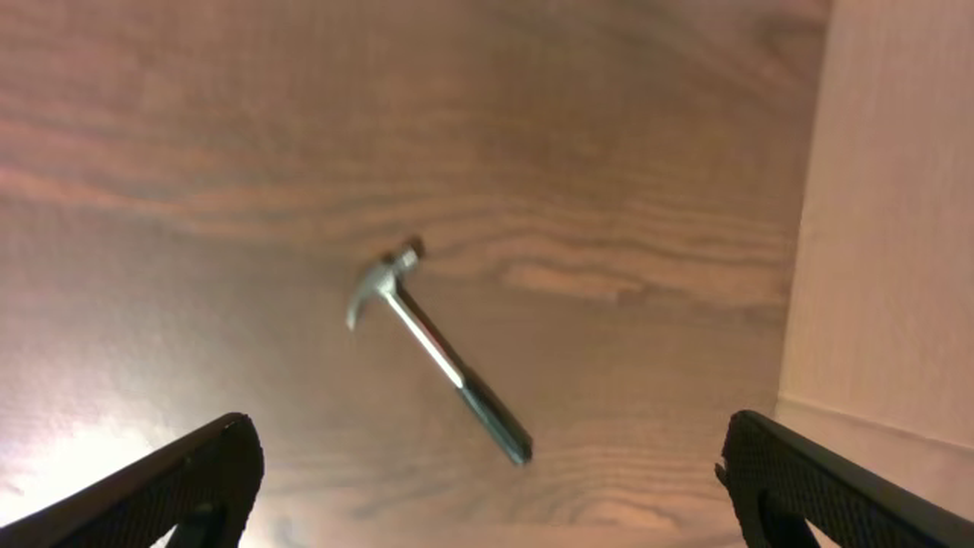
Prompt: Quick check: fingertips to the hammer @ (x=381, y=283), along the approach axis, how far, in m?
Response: ~0.238 m.

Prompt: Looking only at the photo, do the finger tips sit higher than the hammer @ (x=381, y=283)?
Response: No.

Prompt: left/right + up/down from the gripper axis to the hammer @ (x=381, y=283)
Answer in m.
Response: Left: 0.072 m and down: 0.079 m.

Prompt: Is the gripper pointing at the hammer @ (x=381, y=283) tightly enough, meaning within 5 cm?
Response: No.

